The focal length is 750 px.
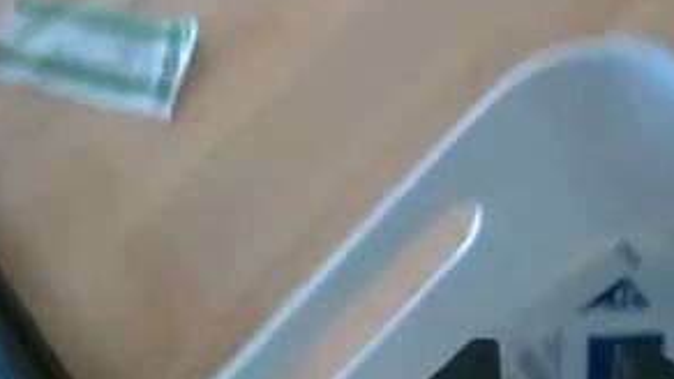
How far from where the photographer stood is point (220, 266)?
9.49 inches

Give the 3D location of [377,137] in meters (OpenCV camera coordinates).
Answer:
(0.013, -0.016, 0.232)

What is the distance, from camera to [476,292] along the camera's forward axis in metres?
0.160

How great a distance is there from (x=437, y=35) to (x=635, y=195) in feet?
0.331

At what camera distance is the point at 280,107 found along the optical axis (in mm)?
251

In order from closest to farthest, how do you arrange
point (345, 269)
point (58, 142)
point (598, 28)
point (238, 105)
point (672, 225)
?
1. point (345, 269)
2. point (672, 225)
3. point (598, 28)
4. point (238, 105)
5. point (58, 142)

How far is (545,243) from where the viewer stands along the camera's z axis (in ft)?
0.525

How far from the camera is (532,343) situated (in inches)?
6.80

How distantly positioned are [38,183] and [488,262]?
18.6 centimetres

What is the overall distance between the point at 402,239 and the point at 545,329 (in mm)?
57

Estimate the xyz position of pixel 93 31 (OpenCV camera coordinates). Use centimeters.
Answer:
(-8.5, -5.6, 29.8)

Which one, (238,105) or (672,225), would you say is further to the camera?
(238,105)

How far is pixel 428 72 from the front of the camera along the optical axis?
0.232m

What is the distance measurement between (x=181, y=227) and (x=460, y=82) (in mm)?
100

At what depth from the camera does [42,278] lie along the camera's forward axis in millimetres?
270

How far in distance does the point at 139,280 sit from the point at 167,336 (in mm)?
22

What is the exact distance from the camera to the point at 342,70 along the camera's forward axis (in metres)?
0.246

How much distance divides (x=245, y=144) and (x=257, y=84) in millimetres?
21

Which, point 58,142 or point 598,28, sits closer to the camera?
point 598,28

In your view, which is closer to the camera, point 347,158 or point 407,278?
point 407,278

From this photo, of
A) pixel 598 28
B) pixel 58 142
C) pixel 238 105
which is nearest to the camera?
pixel 598 28

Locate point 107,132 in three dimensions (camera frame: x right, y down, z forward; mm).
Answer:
(-76, -18, 279)

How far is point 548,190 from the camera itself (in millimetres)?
148
